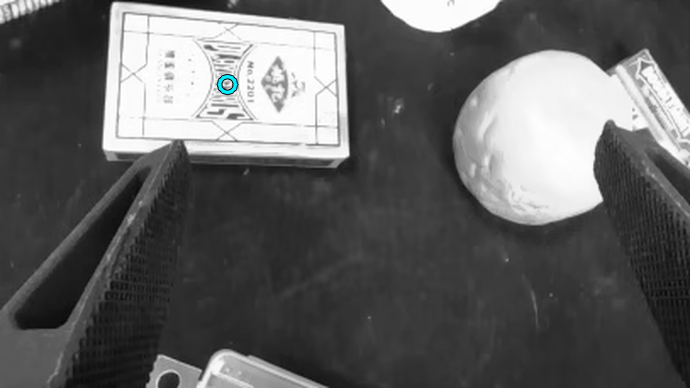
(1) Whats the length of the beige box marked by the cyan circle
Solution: 95mm
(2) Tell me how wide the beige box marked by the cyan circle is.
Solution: 62mm
